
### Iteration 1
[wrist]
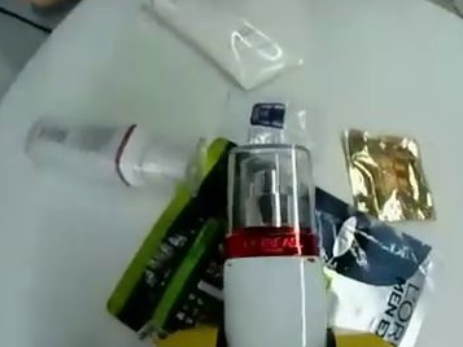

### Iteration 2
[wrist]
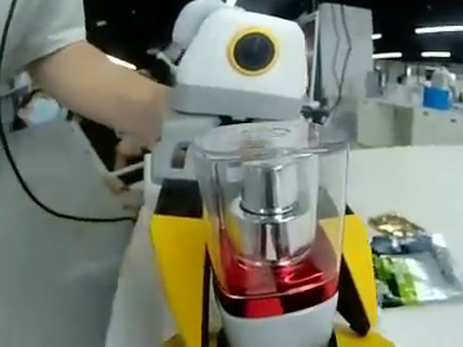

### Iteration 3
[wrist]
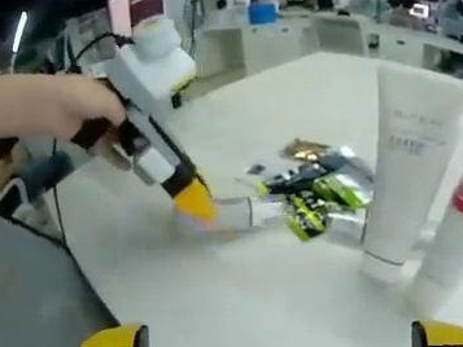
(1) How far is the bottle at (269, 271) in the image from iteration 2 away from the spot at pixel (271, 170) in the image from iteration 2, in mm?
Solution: Estimated: 27 mm.
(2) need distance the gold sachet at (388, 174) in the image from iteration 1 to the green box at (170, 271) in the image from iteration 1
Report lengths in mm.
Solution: About 144 mm apart.
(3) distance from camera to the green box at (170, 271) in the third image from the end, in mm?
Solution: The depth is 131 mm.
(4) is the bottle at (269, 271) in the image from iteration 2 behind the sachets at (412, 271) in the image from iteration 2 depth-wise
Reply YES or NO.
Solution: NO.
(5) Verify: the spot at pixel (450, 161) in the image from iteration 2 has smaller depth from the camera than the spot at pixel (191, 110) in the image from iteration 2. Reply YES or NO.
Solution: NO.
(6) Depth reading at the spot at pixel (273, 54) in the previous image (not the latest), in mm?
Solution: 138 mm from the camera.
